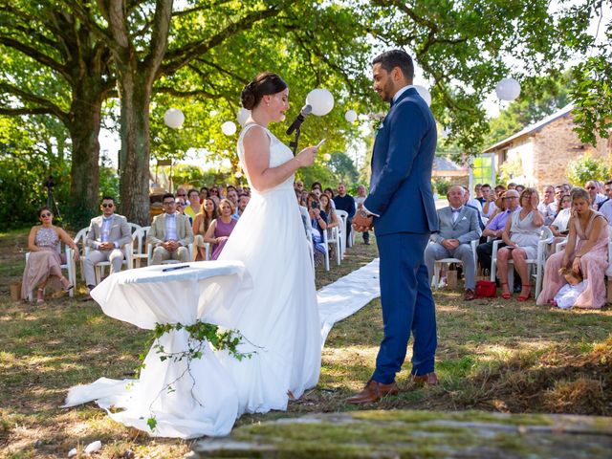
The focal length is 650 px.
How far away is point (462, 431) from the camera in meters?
1.22

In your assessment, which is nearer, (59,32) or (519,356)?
(519,356)

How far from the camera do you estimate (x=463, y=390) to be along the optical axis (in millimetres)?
3803

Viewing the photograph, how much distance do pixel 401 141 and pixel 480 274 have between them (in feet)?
23.9

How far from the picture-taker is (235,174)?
31156 millimetres

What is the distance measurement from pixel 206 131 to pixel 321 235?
52.8ft

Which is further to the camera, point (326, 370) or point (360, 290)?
point (360, 290)

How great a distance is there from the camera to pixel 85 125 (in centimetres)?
1720

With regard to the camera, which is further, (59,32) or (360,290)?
(59,32)

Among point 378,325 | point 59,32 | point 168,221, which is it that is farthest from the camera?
point 59,32

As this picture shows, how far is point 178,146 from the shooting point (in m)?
27.2

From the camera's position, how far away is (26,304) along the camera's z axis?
9773 millimetres

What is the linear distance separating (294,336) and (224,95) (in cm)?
1445

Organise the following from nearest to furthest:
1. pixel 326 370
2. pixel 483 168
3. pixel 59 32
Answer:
pixel 326 370
pixel 59 32
pixel 483 168

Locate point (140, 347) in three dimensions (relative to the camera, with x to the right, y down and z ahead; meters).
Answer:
(-1.65, 1.18, 6.44)

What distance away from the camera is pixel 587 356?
378cm

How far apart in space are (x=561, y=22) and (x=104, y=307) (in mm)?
4328

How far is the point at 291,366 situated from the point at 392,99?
1936 mm

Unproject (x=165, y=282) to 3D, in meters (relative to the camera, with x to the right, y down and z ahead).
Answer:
(-0.83, 0.31, 3.81)

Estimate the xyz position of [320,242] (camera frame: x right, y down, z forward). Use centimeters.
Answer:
(30, 26, 1298)

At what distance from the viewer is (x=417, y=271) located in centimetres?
425

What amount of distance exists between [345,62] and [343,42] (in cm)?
83

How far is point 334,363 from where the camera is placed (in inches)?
216
